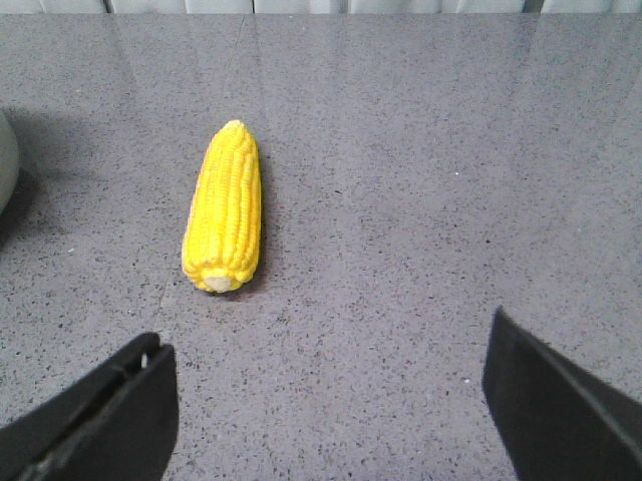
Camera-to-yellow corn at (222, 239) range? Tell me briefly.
It's about 32.2 centimeters away.

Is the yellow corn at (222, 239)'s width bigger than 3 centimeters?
Yes

